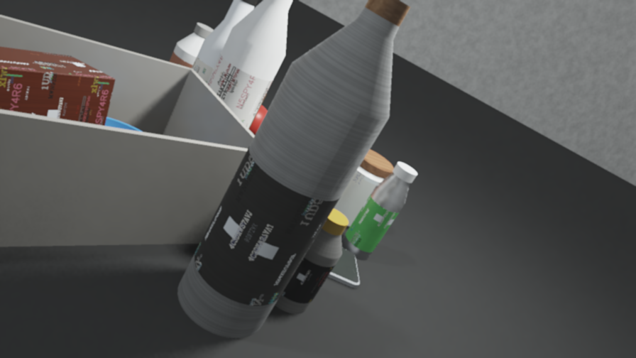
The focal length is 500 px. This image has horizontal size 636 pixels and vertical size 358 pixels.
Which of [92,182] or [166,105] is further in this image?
[166,105]

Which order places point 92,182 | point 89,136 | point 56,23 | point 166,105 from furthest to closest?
1. point 56,23
2. point 166,105
3. point 92,182
4. point 89,136

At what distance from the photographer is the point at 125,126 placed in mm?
587

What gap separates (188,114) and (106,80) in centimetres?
17.6

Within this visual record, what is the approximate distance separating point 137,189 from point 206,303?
0.391 feet

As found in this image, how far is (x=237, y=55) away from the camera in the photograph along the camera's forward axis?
0.63m

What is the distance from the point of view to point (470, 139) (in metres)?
2.18

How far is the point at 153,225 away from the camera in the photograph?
1.600 ft

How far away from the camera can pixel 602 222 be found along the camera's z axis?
2.03 m

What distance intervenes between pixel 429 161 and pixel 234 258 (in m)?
1.08

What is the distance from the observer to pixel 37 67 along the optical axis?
16.23 inches

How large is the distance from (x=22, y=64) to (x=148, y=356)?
0.25 m

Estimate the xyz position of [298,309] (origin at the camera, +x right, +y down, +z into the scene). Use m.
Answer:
(-0.020, 0.134, 0.519)

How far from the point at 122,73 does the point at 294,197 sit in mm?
320

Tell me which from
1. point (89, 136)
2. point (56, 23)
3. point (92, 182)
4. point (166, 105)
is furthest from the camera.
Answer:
point (56, 23)

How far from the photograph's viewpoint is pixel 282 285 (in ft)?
1.44

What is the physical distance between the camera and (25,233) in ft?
1.35

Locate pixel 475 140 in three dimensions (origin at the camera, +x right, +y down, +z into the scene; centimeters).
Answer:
(68.9, -16.6, 220.5)

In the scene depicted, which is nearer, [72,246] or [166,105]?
[72,246]

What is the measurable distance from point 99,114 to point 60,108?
0.04 meters

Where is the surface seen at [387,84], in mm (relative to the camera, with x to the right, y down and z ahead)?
(53, -72, 380)

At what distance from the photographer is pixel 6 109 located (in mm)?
393

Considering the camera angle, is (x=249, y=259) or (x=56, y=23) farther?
(x=56, y=23)
